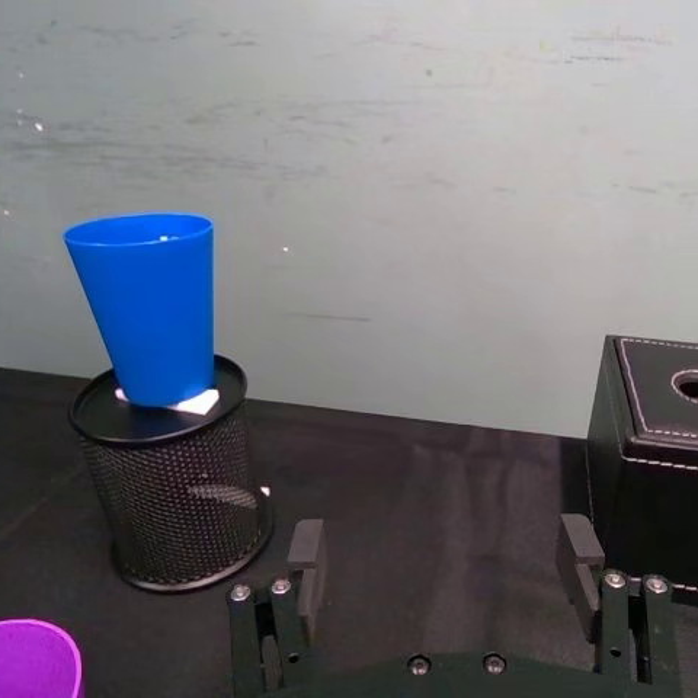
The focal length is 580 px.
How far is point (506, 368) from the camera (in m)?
0.751
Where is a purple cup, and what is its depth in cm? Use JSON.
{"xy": [7, 658], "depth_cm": 21.1}
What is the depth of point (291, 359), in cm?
80.5
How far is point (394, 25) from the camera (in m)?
0.604
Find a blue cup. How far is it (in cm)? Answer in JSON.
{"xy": [143, 265], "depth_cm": 23.5}
